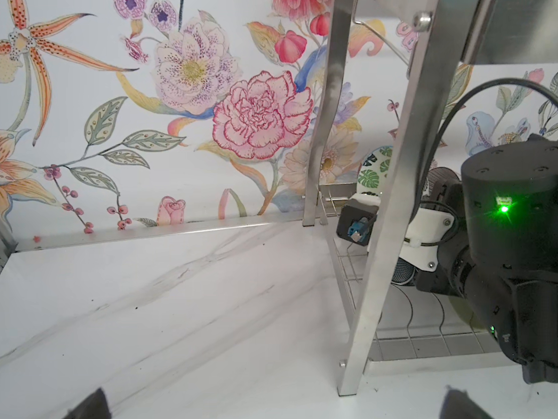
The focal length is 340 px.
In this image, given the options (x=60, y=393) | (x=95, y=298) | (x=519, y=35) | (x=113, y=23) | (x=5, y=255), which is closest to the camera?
(x=519, y=35)

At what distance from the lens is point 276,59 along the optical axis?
19.05 inches

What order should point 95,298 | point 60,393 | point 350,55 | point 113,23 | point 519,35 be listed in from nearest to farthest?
point 519,35 → point 60,393 → point 113,23 → point 95,298 → point 350,55

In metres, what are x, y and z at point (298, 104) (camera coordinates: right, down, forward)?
(0.030, -0.152, 0.528)

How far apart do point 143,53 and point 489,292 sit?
45.8 cm

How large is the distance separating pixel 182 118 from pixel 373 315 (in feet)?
1.243

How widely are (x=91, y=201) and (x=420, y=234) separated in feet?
1.653

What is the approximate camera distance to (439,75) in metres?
0.168

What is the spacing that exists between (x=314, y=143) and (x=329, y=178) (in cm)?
16.8

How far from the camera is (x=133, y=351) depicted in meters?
0.407

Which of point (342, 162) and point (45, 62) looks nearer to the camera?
point (45, 62)

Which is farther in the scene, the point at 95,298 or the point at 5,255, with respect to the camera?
the point at 5,255

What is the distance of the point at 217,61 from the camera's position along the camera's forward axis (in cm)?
47.0

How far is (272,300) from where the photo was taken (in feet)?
1.521

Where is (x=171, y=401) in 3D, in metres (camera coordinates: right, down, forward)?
(-0.120, 0.199, 0.366)

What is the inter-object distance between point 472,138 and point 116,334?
66.1 cm

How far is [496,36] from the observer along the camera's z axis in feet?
0.518

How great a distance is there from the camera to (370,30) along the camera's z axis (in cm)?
48.5

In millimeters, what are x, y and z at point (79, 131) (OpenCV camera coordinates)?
(-288, -104, 487)

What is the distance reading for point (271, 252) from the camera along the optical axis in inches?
20.84

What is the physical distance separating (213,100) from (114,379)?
14.36 inches

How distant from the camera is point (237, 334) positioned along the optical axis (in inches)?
16.75

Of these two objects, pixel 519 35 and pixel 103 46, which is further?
pixel 103 46
